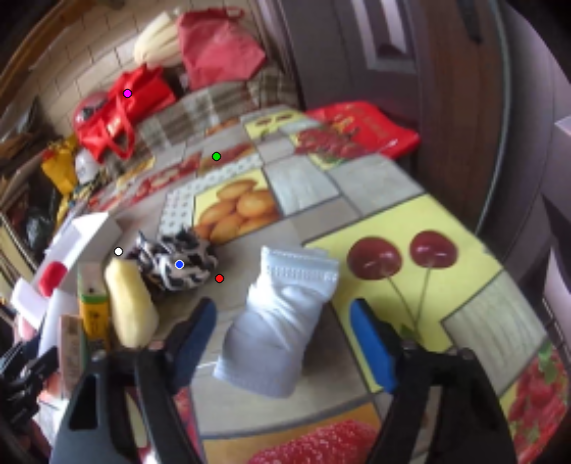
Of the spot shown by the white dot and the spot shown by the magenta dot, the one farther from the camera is the spot shown by the magenta dot.
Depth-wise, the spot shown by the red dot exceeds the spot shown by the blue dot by 1.1 in.
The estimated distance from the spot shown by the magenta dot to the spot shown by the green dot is 20.4 in.
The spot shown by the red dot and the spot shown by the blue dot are 1.5 in apart.
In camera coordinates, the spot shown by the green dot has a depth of 14.2 in.
